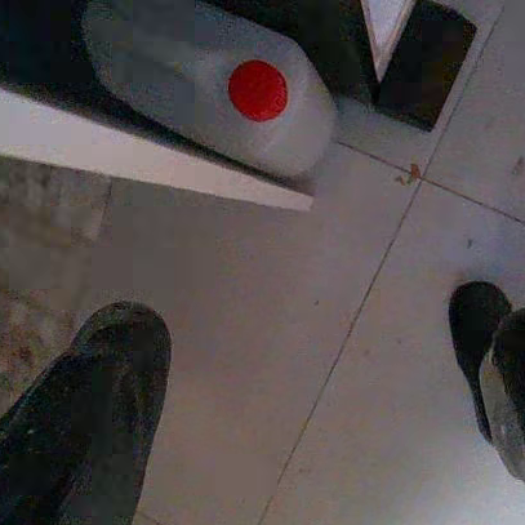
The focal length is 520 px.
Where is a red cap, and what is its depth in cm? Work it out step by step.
Pixel: (256, 83)
Endpoints: (228, 90), (287, 90)
Size in the image = 287 - 228 = 59 px
True size: about 4.2 cm
Depth = focal length * true size / size in the image = 520 * 4.2 / 59 = 37.0 cm
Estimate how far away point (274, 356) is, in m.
0.676
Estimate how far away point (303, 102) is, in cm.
42.7
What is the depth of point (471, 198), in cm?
60.2
